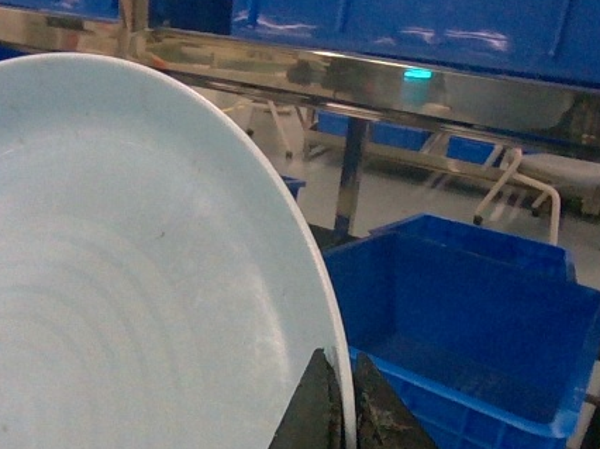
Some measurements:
Out of the surface at (299,51) and the surface at (102,141), closest to the camera is the surface at (102,141).
The tray seen at (52,330) and the surface at (23,300) sit about 13 millimetres from each other.
The distance between the lens and the tray seen at (52,330) is 131 millimetres.
Relative to the camera, the surface at (66,432) sits at a depth of 121 millimetres.
From the lens, the surface at (147,318) is about 123 millimetres away.
The range from the camera to the surface at (19,166) is 145 millimetres.
